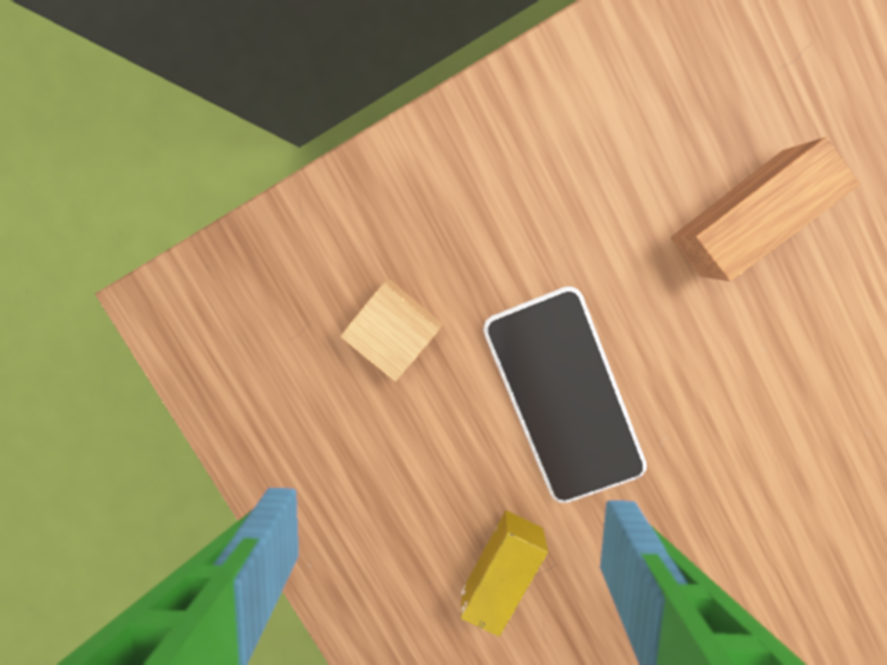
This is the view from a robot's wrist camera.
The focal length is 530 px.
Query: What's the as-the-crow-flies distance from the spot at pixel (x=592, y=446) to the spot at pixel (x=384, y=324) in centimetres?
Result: roughly 16.3cm
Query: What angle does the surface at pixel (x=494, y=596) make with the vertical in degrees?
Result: roughly 90 degrees
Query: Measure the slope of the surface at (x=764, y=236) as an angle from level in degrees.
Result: roughly 0 degrees
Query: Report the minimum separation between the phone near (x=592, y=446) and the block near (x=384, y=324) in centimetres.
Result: roughly 2.8cm
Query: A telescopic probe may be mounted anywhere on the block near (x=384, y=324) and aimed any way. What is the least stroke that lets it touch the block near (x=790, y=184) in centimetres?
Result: roughly 15.8cm
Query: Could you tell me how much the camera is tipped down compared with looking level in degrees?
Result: roughly 79 degrees
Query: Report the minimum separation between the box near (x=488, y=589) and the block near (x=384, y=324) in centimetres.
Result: roughly 12.4cm
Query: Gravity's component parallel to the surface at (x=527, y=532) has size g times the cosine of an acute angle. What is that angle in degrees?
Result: roughly 0 degrees
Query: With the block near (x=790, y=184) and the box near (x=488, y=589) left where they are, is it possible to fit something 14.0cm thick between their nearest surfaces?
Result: yep
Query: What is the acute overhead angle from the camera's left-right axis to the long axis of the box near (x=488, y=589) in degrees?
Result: roughly 65 degrees
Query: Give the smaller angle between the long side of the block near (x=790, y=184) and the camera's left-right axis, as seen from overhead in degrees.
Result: roughly 40 degrees
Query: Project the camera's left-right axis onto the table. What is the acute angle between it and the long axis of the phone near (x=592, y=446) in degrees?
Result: roughly 67 degrees
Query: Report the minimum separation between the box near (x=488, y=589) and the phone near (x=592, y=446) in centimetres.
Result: roughly 2.5cm
